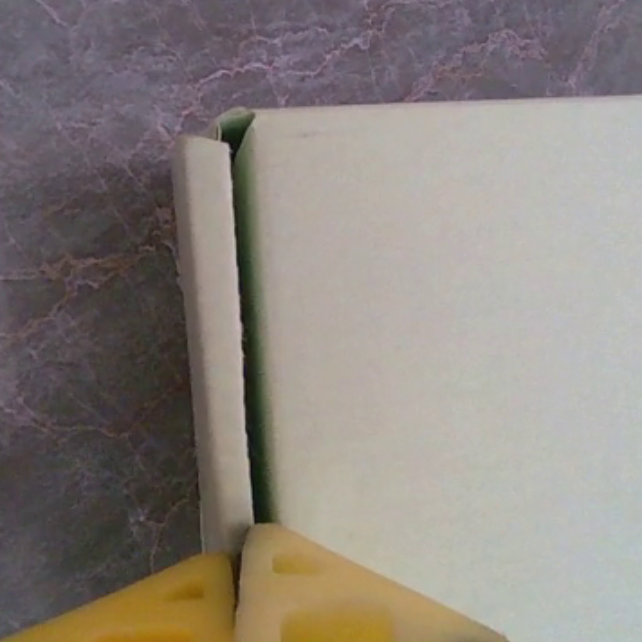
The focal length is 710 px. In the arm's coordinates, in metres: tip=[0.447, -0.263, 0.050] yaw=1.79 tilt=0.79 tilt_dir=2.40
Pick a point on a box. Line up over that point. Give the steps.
Box: pixel (502, 334)
Spot straight below the gripper: (110, 510)
Error right in the picture ≈ 0.041 m
Error up in the picture ≈ 0.030 m
Picture right, in the arm's axes = (cos(yaw), sin(yaw)) = (cos(1.79), sin(1.79)) = (-0.217, 0.976)
Picture up, in the arm's axes = (-sin(yaw), cos(yaw)) = (-0.976, -0.217)
Move = error right × picture right + error up × picture up = 0.041 × (-0.217, 0.976) + 0.030 × (-0.976, -0.217) = (-0.038, 0.034) m
New position = tip + move = (0.447, -0.263) + (-0.038, 0.034) = (0.409, -0.229) m
Length of the move = √((-0.038)² + 0.034²) = 0.051 m
Lined up to begin with (within 0.02 m)? 0.051 ≥ 0.02, so no
